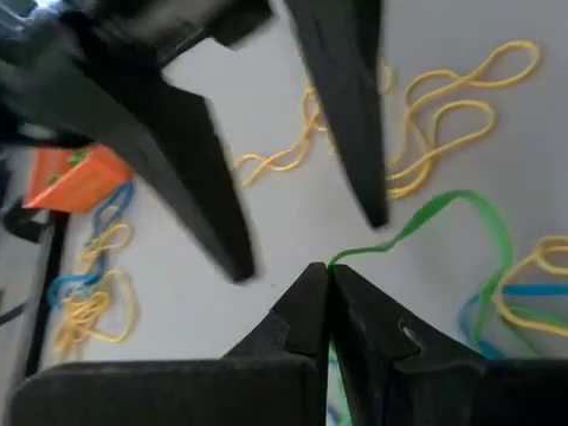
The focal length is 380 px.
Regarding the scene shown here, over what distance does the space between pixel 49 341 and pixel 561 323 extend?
0.44 metres

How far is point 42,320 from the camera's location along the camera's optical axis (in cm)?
41.0

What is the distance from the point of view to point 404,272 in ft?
0.73

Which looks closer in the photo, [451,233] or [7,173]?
[451,233]

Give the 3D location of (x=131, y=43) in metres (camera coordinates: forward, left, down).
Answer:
(0.120, 0.047, -0.053)

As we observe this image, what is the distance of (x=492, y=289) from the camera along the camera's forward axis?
194mm

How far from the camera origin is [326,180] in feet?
0.93

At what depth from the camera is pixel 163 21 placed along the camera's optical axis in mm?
116

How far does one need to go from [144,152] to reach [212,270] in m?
0.21

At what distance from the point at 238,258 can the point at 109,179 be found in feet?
1.21

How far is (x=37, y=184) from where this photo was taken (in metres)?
0.45

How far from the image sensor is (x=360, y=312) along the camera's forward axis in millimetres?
74

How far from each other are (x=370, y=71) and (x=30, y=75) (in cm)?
9.0

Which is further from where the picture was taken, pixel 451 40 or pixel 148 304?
pixel 148 304

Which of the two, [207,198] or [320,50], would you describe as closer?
[320,50]

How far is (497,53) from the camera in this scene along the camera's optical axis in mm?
245

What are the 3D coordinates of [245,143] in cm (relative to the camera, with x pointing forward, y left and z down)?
(35.1, 3.5, -6.3)

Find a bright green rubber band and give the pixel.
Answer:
[464,195]
